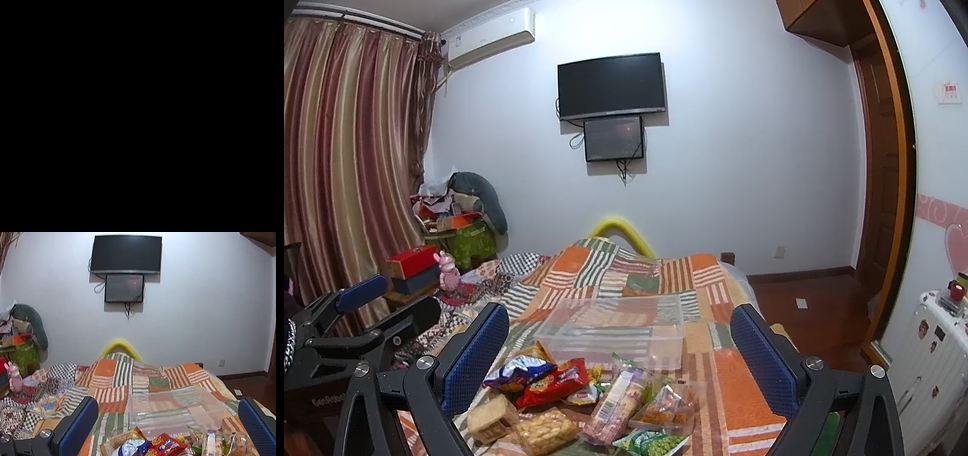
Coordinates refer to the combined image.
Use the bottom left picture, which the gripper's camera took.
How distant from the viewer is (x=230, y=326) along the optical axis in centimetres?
185.9

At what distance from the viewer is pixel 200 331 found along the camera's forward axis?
72.91 inches

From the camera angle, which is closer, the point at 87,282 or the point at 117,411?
the point at 117,411

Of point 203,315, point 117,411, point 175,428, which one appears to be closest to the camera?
point 175,428

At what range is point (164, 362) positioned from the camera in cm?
191.2

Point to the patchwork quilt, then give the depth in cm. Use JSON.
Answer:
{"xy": [125, 389], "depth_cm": 79.5}

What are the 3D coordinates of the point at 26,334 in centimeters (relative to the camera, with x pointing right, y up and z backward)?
(-117.6, 11.1, -148.5)

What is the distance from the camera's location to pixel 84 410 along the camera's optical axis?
0.10 m

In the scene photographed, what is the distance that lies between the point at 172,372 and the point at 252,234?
6.796ft

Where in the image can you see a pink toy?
[16, 379]

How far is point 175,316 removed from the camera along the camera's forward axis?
180.0cm

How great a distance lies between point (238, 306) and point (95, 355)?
1.83 meters

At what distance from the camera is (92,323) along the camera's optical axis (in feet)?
5.79

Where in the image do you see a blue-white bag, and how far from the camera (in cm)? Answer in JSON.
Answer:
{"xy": [125, 455], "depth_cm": 27.8}

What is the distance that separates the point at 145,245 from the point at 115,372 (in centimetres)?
133.5

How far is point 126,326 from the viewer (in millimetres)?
1795

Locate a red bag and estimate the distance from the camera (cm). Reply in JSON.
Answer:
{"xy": [162, 452], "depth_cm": 29.9}

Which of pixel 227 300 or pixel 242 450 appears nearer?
pixel 242 450

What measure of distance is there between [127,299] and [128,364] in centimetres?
83.5

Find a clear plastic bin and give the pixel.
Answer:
(177,415)

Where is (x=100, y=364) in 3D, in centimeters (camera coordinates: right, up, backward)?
(-22.8, -12.4, -100.2)

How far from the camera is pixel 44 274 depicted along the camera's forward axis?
161.0 cm
